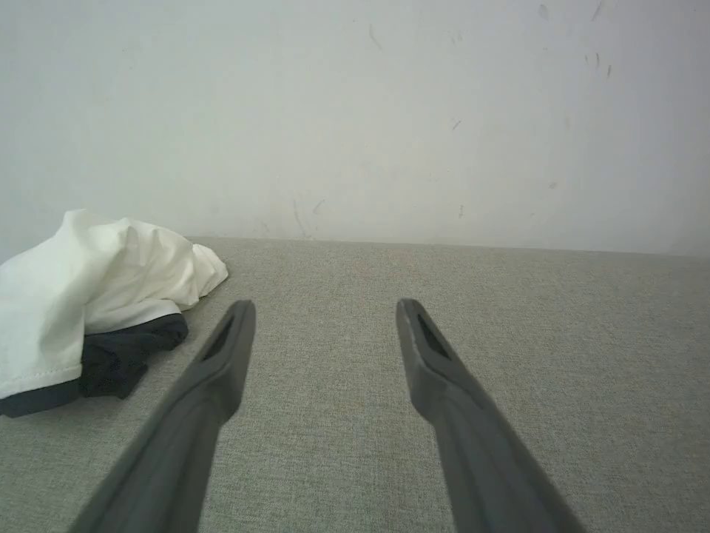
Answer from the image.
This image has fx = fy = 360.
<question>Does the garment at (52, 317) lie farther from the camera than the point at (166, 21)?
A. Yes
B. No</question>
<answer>B</answer>
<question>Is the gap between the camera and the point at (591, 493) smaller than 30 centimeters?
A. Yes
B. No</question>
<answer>A</answer>
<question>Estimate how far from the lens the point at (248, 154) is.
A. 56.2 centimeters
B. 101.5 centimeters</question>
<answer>A</answer>
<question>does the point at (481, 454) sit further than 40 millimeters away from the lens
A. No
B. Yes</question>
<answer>B</answer>
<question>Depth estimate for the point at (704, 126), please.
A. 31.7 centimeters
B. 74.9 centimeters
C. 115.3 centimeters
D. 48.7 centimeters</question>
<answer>D</answer>
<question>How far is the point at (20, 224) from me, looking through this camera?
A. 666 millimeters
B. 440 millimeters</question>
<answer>A</answer>
